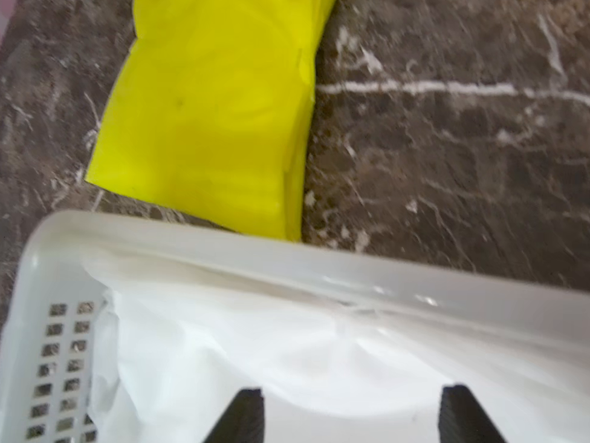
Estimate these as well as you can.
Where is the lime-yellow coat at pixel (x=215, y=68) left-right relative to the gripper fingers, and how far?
Left 3.6 inches
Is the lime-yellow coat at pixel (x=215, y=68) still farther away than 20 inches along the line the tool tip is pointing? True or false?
False
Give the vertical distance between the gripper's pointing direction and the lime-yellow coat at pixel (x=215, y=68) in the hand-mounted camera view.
Up 1.1 inches
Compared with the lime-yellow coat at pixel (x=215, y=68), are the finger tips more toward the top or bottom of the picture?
Bottom
